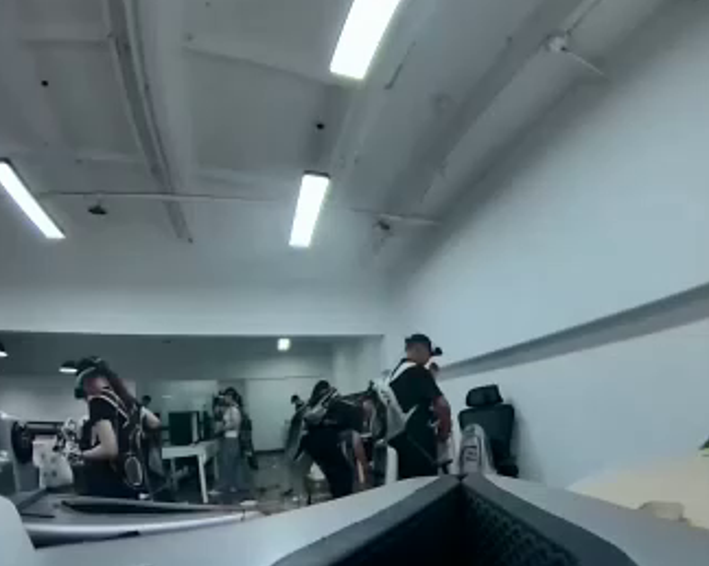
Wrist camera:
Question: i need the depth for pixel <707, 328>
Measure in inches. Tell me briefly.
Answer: Pixel <707, 328> has a depth from the camera of 38.3 inches.

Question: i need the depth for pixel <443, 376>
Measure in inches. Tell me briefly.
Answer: Pixel <443, 376> has a depth from the camera of 141.1 inches.

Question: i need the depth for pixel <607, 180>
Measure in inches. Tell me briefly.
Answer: Pixel <607, 180> has a depth from the camera of 59.5 inches.

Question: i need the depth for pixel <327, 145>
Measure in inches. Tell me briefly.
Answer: Pixel <327, 145> has a depth from the camera of 118.5 inches.

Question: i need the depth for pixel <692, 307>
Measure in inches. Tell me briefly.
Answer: Pixel <692, 307> has a depth from the camera of 42.0 inches.

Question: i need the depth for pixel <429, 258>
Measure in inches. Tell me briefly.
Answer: Pixel <429, 258> has a depth from the camera of 146.9 inches.

